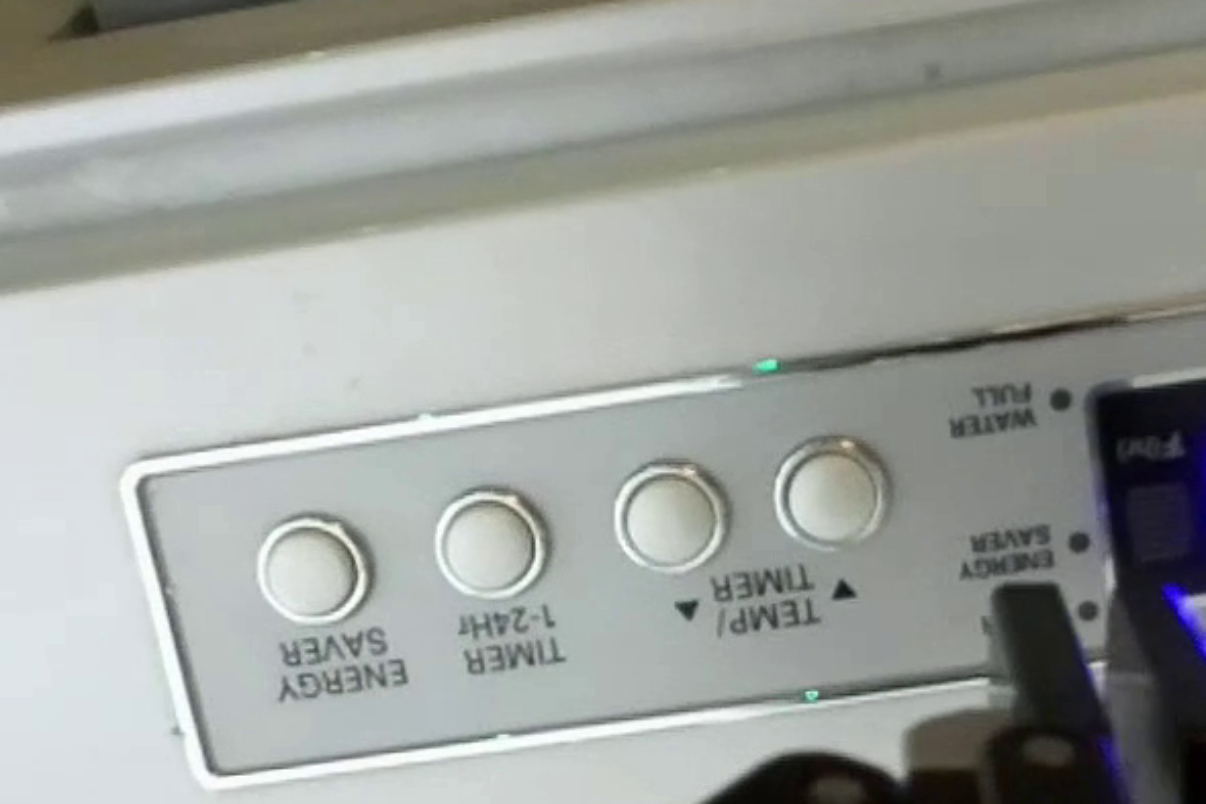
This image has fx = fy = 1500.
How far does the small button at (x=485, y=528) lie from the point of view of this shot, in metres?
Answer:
about 0.209 m
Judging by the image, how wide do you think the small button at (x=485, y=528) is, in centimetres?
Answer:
about 1.5 cm
